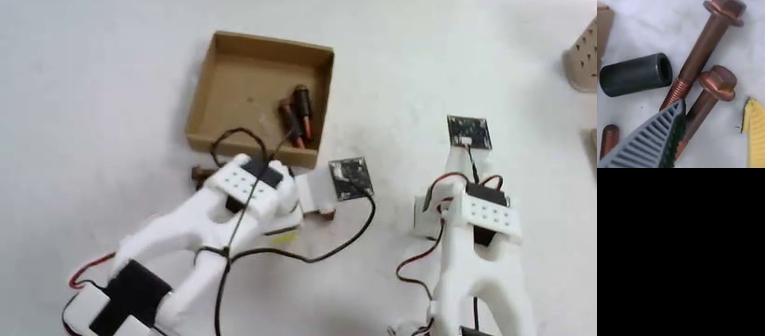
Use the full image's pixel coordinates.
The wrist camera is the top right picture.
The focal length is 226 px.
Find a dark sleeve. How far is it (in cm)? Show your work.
Location: (634, 75)
Edge pixels: (599, 83), (671, 67)
Size in the image = sqrt((671 - 599)**2 + (83 - 67)**2) = 74 px
Actual size ~ 4.1 cm
Distance from the camera = focal length * actual size / size in the image = 226 * 4.1 / 74 = 12.5 cm
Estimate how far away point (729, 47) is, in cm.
12.4
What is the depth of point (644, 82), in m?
0.122
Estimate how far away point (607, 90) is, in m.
0.127
